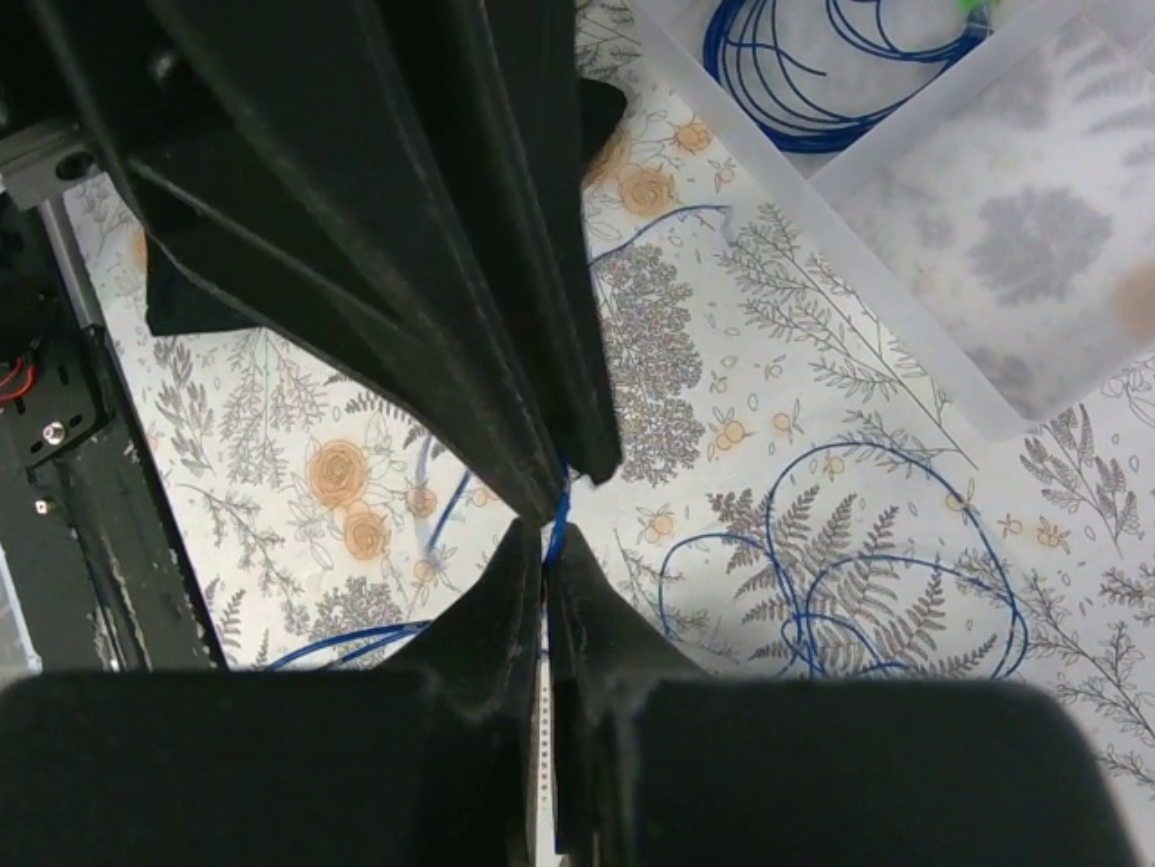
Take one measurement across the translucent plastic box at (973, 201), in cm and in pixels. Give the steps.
True span: about 17.2 cm
Endpoints: (973, 51), (973, 421)
Span in the image = 421 - 51 = 370 px
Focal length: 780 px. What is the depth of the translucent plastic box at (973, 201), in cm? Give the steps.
Depth = focal length * true span / span in the image = 780 * 17.2 / 370 = 36.3 cm
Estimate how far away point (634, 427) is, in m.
0.417
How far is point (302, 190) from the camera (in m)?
0.082
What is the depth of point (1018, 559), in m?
0.359
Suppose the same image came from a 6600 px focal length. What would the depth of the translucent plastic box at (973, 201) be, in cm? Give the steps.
Depth = focal length * true span / span in the image = 6600 * 17.2 / 370 = 306.8 cm
